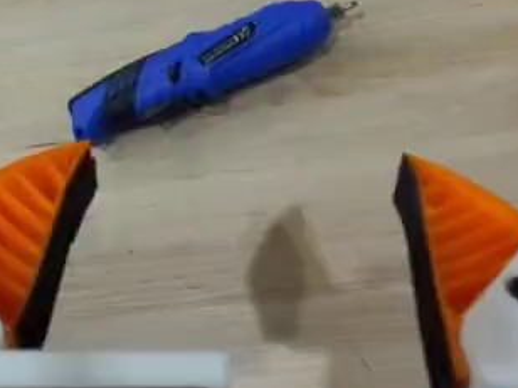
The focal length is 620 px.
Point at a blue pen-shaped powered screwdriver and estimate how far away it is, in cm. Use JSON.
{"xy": [222, 57], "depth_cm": 43.3}
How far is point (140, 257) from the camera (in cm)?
44.6
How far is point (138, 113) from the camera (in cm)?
44.8
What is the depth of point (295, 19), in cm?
43.1
